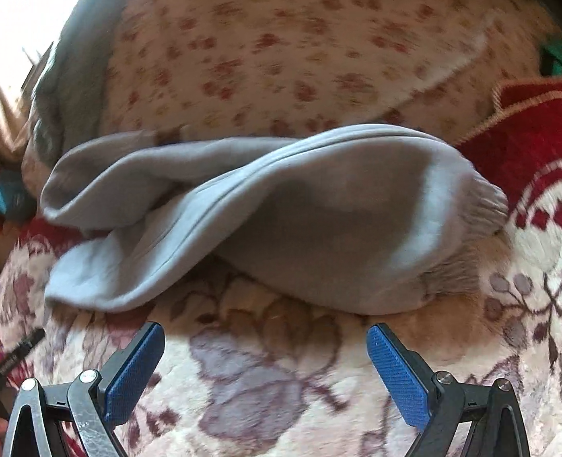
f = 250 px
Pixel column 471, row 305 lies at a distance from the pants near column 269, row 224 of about 17.8 centimeters.
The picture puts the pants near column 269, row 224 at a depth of 18.9 centimeters.
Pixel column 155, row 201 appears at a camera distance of 28.2 centimeters.
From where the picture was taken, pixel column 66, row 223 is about 23.4 centimeters away.
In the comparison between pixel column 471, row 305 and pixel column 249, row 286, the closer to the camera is pixel column 471, row 305.
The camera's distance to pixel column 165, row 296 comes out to 25.3 centimeters.
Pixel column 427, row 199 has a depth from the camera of 13.0 centimeters.
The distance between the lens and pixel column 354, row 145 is 12.8 centimeters.
